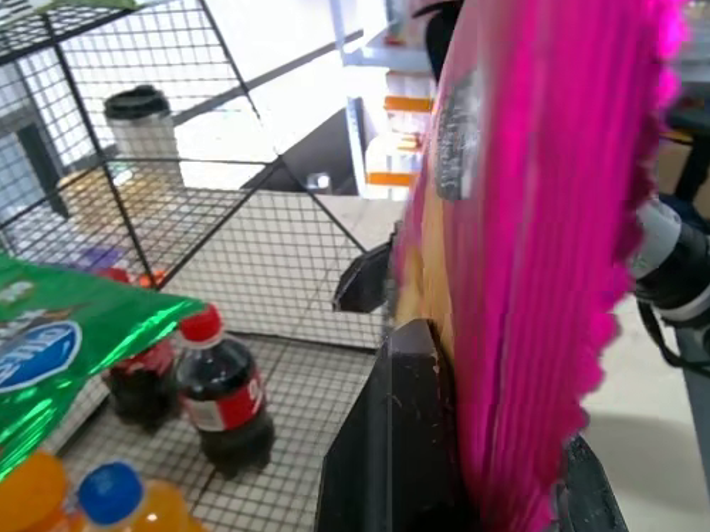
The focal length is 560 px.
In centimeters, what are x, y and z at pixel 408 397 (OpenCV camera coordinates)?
(0.7, 1.6, 6.9)

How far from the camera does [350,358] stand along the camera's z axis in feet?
1.81

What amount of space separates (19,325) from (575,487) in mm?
296

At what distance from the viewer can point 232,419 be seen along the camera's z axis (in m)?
0.41

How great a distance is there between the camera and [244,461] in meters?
0.44

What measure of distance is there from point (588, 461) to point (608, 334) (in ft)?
0.07

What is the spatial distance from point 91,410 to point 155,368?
0.12 m

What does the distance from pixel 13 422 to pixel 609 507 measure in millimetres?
235

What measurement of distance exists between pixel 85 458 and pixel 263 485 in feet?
0.54

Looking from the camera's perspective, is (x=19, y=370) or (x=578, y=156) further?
(x=19, y=370)

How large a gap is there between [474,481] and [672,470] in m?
0.43

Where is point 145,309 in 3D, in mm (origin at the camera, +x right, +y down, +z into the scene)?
(-102, 22, 281)

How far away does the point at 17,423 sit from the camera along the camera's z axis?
22.6cm

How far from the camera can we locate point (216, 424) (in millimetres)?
409

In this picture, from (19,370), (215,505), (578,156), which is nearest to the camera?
(578,156)

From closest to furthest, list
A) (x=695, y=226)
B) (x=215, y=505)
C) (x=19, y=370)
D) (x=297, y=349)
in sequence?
(x=19, y=370)
(x=695, y=226)
(x=215, y=505)
(x=297, y=349)

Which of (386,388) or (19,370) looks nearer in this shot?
(386,388)

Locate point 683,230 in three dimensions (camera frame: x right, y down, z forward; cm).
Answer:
(20.9, -2.3, 34.6)

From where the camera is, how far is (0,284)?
0.33 meters

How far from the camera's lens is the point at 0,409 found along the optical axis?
23.2 cm

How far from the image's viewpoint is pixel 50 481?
1.235ft

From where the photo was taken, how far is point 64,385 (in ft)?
0.79

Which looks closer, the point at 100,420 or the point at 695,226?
the point at 695,226
